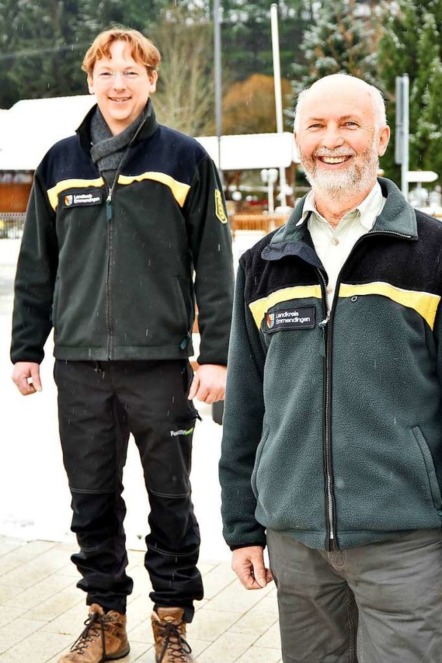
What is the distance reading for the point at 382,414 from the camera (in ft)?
7.66

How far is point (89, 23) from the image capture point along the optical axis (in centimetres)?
3738

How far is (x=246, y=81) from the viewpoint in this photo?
43.6 metres

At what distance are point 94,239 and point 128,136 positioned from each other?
1.31 ft

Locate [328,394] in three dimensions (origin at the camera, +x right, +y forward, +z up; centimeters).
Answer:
(25, 239, -15)

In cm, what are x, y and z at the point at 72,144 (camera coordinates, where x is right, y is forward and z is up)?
(-56, 384, 70)

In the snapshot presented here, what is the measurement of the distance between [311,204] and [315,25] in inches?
1811

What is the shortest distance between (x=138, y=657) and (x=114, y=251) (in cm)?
153

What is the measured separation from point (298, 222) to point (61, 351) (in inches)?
59.2

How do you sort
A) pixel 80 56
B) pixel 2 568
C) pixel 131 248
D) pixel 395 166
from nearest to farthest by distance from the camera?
pixel 131 248 < pixel 2 568 < pixel 80 56 < pixel 395 166

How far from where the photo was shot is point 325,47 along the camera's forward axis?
45.5 m

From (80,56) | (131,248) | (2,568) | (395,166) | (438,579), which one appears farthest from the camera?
(395,166)

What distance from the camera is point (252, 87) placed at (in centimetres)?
4375

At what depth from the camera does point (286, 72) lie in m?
45.4

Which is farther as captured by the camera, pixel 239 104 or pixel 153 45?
pixel 239 104

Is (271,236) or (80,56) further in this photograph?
(80,56)

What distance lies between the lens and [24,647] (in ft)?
12.9

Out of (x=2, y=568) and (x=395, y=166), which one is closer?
(x=2, y=568)

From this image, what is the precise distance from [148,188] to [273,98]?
4195cm

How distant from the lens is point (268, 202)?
4325 cm

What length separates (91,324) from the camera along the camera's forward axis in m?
3.70

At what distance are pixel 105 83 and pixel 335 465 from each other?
76.7 inches

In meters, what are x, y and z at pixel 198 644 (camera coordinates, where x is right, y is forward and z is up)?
(-0.09, 3.94, -1.21)
